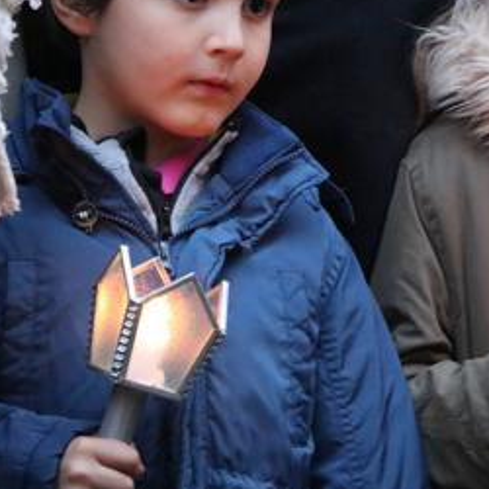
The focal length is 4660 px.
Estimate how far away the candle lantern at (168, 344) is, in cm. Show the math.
Edges: (126, 246), (126, 443)
True size ≈ 10.5 cm
Apparent size = 443 - 246 = 197 px
Depth = focal length * true size / apparent size = 4660 * 10.5 / 197 = 248.4 cm
